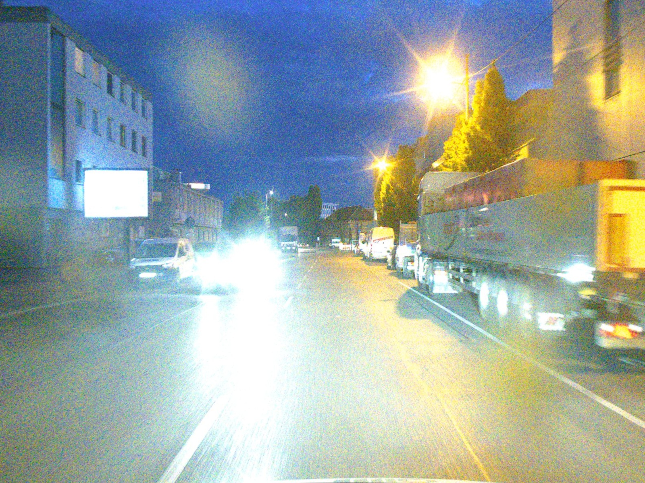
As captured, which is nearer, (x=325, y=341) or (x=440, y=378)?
(x=440, y=378)

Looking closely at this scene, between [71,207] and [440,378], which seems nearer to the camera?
[440,378]

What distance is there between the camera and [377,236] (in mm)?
50275

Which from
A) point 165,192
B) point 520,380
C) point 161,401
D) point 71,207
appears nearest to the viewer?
point 161,401

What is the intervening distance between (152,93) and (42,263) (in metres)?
23.6

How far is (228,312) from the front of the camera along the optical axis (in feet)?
46.4

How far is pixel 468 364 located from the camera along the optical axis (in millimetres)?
8195

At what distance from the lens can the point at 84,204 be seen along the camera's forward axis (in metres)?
40.0

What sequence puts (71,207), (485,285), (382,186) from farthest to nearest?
(382,186)
(71,207)
(485,285)

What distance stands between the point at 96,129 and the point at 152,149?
12.2 meters

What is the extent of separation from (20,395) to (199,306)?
9124 millimetres

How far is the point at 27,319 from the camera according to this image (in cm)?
1446

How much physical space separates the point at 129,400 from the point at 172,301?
1137 cm

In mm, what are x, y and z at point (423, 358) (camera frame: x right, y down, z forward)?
(1354, 1492, 8685)

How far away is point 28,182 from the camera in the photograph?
1378 inches

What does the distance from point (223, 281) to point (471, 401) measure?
1599 centimetres

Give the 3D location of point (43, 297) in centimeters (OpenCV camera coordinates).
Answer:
(-823, 157, 1962)

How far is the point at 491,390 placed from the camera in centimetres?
676

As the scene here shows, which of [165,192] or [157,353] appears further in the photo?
[165,192]

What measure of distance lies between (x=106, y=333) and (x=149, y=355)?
2868 millimetres

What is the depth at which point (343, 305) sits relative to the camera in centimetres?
1543

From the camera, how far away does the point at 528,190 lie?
10727 millimetres

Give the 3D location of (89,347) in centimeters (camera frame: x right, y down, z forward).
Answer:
(-343, 150, 979)
